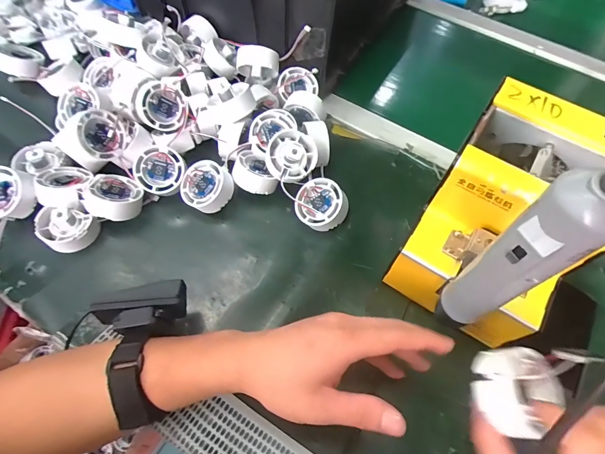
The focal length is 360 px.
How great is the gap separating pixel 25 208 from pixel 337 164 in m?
0.360

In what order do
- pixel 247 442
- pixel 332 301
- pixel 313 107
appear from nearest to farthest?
1. pixel 247 442
2. pixel 332 301
3. pixel 313 107

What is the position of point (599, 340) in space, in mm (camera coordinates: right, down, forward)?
(299, 114, 364)

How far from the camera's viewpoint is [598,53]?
2.708 feet

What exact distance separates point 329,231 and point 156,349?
0.210m

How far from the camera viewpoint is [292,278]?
0.375 meters

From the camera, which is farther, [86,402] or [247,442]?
[247,442]

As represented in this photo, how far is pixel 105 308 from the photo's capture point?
0.297 metres

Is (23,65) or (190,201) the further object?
(23,65)

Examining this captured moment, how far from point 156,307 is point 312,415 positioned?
0.148m

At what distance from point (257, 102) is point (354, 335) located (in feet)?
0.998

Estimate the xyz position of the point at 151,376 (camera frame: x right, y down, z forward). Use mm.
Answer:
(-110, 110, 265)

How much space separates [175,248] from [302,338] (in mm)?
200

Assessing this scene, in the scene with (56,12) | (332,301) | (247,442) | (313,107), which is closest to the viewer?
(247,442)

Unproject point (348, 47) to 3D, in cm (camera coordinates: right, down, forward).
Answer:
(6.6, -26.1, 52.5)

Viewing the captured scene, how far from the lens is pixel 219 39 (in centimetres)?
50.7

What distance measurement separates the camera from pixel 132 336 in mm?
292

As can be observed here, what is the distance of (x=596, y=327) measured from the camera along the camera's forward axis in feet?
1.219

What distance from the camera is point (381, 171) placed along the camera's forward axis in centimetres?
45.0

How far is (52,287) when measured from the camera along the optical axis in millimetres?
363

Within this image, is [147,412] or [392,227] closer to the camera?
[147,412]

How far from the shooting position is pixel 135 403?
26.7cm

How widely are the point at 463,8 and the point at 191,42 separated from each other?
505 millimetres
